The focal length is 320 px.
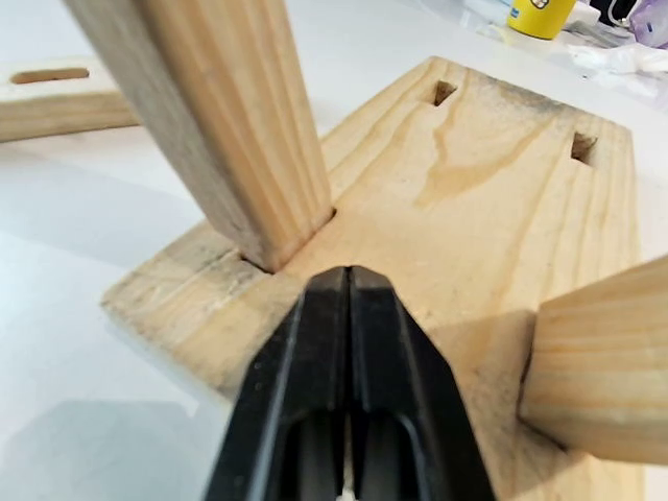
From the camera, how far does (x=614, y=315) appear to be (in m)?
0.076

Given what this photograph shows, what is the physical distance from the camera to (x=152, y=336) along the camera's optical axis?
8.6 cm

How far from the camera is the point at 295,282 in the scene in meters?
0.098

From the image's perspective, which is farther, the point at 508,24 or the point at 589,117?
the point at 508,24

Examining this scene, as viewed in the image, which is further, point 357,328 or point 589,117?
point 589,117

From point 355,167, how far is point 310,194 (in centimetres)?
4.0

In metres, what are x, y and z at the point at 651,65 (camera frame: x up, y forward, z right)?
(0.256, 0.387, 0.399)

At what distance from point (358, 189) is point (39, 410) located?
12.6cm

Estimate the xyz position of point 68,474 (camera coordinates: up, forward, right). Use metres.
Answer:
(-0.056, 0.084, -0.072)

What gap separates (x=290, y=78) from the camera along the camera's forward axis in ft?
0.256

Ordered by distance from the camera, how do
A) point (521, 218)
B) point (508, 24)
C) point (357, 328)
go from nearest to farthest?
point (357, 328), point (521, 218), point (508, 24)

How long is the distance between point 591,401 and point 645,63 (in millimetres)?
543

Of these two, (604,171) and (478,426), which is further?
(604,171)

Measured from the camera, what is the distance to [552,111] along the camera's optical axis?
0.631 feet

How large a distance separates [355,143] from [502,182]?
6.8 cm

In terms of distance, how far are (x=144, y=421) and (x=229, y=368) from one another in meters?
0.038

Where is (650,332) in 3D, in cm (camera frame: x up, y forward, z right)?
(-1.4, 6.5, 6.5)

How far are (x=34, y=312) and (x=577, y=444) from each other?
0.168 metres

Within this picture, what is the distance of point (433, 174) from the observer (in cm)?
13.9

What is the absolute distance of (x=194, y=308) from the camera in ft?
0.298

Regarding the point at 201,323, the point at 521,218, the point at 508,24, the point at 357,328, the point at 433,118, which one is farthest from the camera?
the point at 508,24

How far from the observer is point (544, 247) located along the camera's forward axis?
12.1 centimetres

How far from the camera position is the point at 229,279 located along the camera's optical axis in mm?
97
